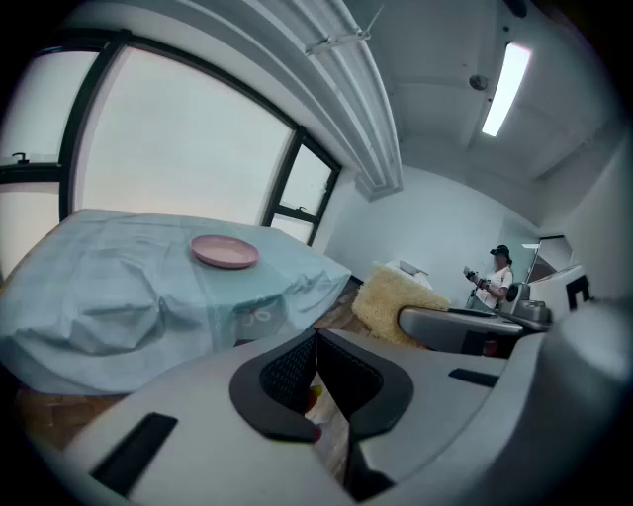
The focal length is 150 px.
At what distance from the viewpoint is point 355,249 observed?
274.1 cm

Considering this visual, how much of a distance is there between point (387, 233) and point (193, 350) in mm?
2741

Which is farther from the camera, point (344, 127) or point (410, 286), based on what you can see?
point (344, 127)

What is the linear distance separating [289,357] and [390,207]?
283.2 cm

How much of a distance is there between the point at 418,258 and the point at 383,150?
5.696 feet

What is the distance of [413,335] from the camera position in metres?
0.10

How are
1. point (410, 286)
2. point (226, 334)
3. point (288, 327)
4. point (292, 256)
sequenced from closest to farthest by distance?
point (410, 286), point (226, 334), point (288, 327), point (292, 256)

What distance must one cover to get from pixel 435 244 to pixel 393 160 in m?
1.48

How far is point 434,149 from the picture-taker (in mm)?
1897

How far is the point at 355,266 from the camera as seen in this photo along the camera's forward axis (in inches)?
108.15

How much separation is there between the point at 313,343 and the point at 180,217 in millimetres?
979

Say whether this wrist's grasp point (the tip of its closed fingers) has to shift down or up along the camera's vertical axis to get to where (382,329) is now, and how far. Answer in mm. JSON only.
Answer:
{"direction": "down", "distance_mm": 20}

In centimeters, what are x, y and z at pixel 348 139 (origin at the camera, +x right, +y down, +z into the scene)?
(36.7, -131.6, 145.5)

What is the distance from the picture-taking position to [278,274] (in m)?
0.54

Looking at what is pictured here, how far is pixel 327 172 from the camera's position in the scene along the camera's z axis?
75.09 inches

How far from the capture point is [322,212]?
214.0 centimetres

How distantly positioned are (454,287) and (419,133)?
108.90 inches

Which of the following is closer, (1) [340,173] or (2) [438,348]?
(2) [438,348]

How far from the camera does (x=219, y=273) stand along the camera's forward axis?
1.278 ft

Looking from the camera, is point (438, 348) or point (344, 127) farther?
point (344, 127)

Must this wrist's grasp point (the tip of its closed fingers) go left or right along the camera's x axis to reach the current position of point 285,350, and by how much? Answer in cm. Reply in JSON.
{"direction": "left", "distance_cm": 2.5}

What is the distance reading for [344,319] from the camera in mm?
1694

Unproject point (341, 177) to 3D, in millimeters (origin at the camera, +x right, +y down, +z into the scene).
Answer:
(359, -1102, 1991)

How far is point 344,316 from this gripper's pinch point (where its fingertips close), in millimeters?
1823

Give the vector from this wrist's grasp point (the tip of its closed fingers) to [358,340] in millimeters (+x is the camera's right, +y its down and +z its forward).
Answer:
(19, 2, -24)

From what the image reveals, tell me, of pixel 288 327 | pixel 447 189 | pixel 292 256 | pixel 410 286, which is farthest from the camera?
pixel 447 189

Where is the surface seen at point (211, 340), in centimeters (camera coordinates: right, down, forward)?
(-26.2, 21.6, 29.6)
